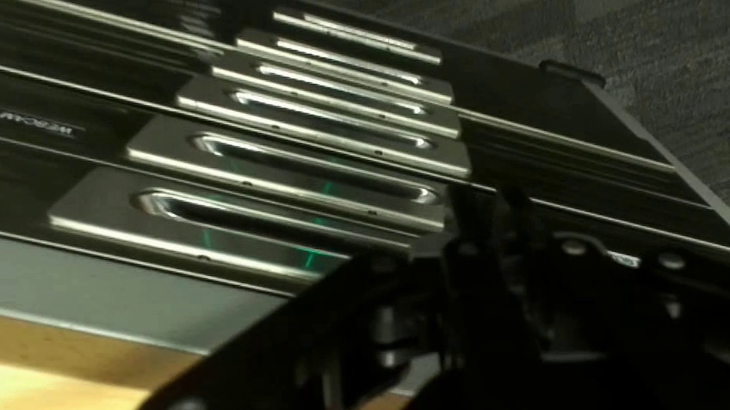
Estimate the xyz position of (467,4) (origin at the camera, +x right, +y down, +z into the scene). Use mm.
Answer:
(175, -343, 961)

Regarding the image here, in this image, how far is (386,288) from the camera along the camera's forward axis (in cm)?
11.2

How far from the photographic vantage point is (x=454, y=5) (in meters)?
0.96

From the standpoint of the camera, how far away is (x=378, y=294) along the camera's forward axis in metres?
0.11

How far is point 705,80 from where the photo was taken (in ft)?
3.20

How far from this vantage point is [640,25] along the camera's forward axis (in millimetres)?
952

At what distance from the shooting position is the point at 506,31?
975 mm

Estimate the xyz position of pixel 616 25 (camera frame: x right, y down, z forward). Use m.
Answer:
(0.434, -0.311, 0.955)

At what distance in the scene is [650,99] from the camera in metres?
1.00

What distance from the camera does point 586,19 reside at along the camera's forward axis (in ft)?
3.13

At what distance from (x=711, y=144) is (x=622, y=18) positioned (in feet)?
0.99

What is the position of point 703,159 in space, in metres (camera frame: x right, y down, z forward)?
(0.640, -0.086, 1.034)

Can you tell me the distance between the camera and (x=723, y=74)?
968mm
